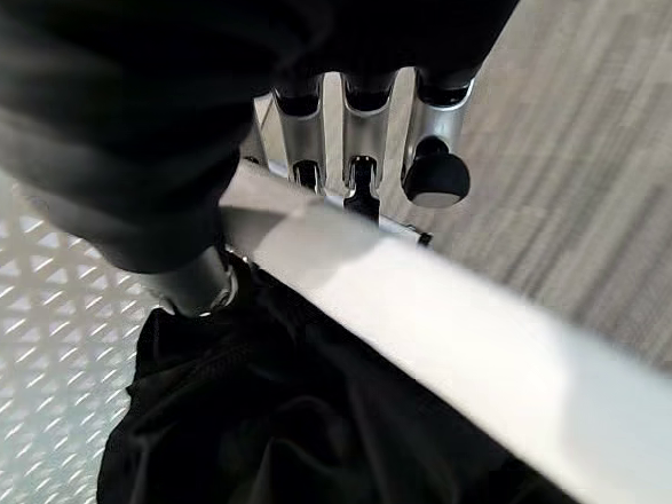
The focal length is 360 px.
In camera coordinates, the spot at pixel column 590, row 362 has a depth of 7 cm.
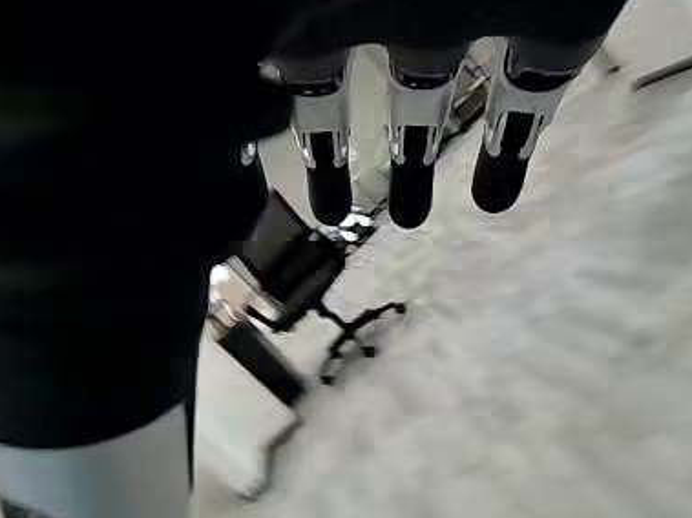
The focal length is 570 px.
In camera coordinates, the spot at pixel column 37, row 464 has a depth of 7 cm.
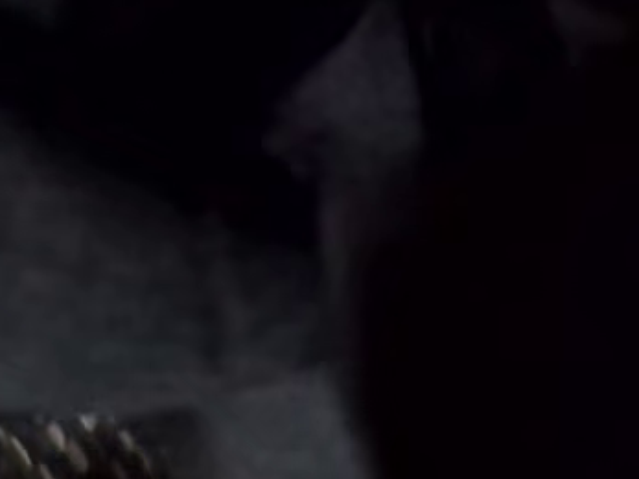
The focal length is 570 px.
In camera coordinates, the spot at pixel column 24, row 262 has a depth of 6 cm.
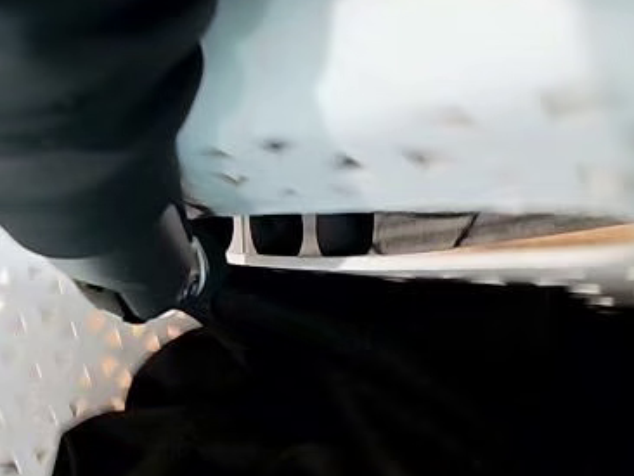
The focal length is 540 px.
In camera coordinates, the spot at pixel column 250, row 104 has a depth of 8 cm.
